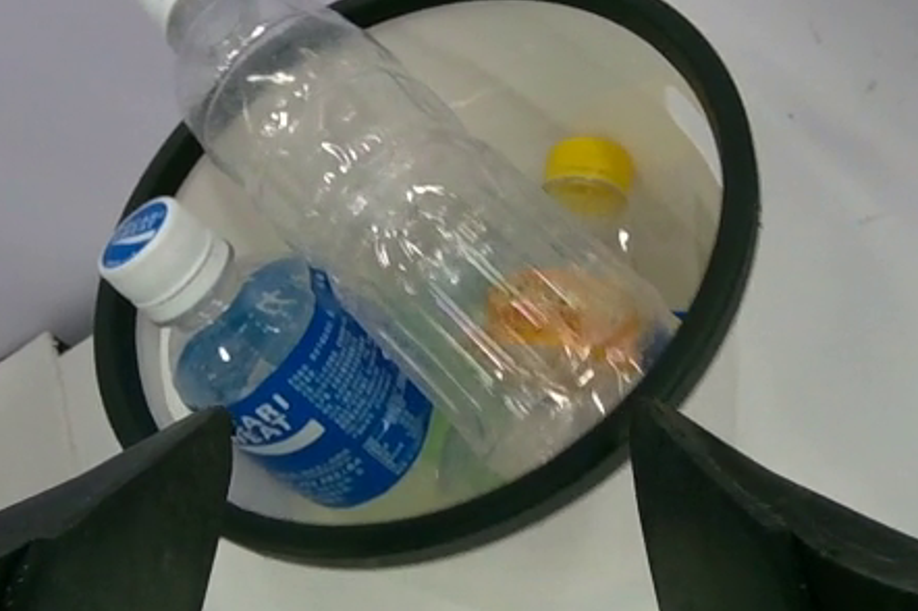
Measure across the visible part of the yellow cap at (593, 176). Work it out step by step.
Actual size ≈ 3.2 cm
Edges: (547, 163), (631, 187)
Apparent size = √((631 − 547)² + (187 − 163)²) = 87 px
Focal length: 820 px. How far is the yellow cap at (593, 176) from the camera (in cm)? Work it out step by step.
Depth = focal length × actual size / apparent size = 820 × 3.2 / 87 = 30.2 cm
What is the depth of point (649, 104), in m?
0.26
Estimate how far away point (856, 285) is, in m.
0.43
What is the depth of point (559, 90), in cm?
28.7
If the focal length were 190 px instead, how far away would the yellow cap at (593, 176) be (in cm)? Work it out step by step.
Depth = focal length × actual size / apparent size = 190 × 3.2 / 87 = 7.0 cm
